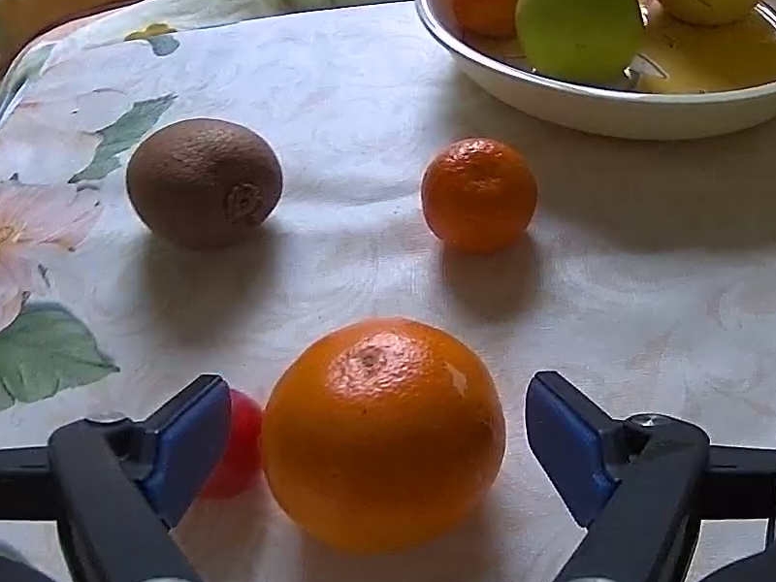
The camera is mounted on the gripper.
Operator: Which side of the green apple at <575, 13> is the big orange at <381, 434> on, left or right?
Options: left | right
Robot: left
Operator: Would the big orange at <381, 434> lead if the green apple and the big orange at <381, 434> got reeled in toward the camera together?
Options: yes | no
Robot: yes
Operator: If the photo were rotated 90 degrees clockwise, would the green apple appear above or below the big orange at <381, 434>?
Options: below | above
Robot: below
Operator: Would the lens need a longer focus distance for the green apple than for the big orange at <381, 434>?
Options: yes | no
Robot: yes
